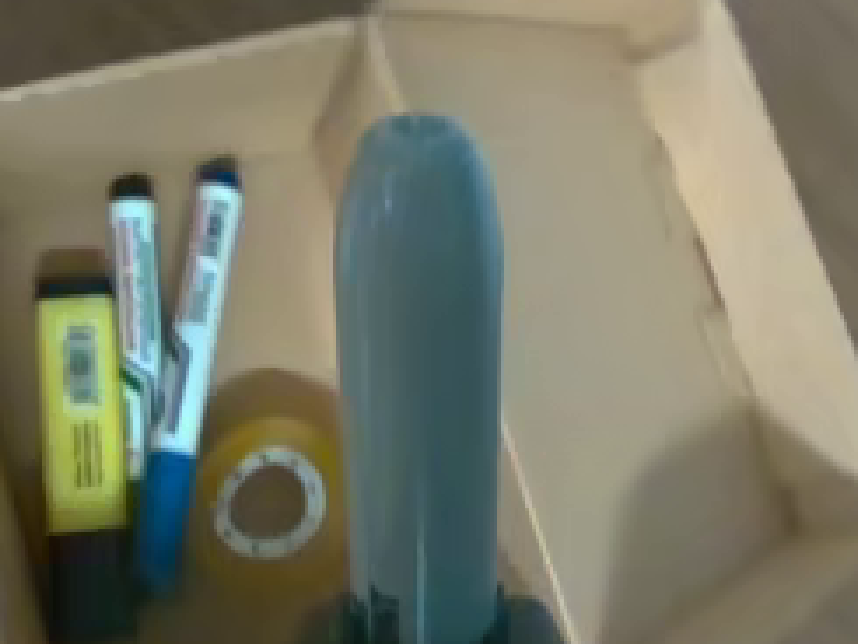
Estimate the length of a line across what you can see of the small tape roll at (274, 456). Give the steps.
Actual size ≈ 5.5 cm
Opposite edges: (269, 418), (269, 586)
Size in pixels = 586 − 418 = 168 px
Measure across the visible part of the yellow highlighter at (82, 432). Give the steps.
Actual size ≈ 11.5 cm
Opposite edges: (77, 277), (90, 640)
Size in pixels = √((90 − 77)² + (640 − 277)²) = 363 px
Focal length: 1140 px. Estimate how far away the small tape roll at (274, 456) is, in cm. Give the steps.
Depth = focal length × actual size / size in pixels = 1140 × 5.5 / 168 = 37.3 cm
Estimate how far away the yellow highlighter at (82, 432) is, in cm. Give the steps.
Depth = focal length × actual size / size in pixels = 1140 × 11.5 / 363 = 36.1 cm
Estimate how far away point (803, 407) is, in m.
0.387
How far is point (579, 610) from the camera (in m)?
0.301
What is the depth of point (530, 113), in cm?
36.4
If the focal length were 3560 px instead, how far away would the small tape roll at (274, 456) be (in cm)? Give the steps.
Depth = focal length × actual size / size in pixels = 3560 × 5.5 / 168 = 116.5 cm
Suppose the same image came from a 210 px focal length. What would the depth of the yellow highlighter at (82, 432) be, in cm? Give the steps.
Depth = focal length × actual size / size in pixels = 210 × 11.5 / 363 = 6.7 cm
